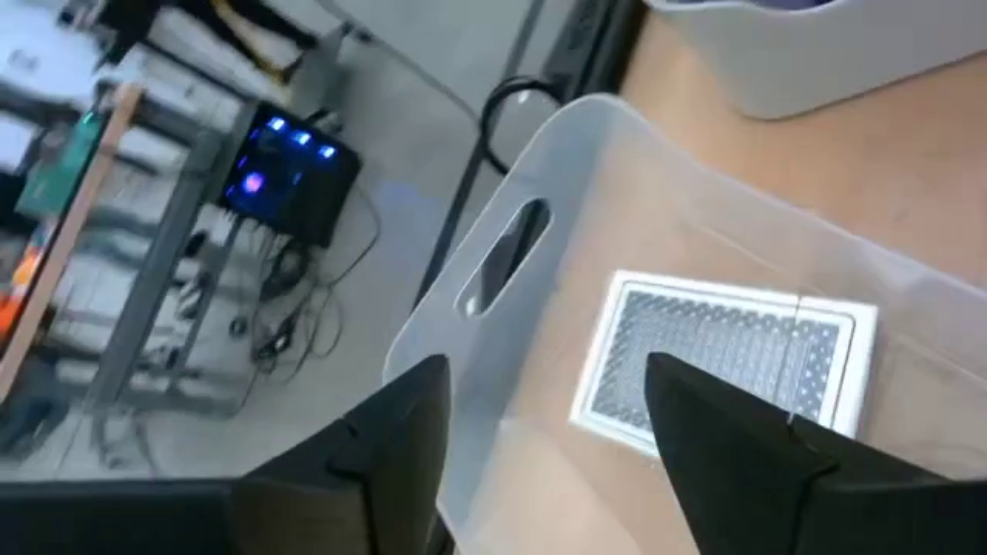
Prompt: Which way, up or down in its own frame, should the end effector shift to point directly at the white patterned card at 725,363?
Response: down

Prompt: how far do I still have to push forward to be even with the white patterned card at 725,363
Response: 0.065 m

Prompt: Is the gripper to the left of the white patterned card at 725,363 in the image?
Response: yes

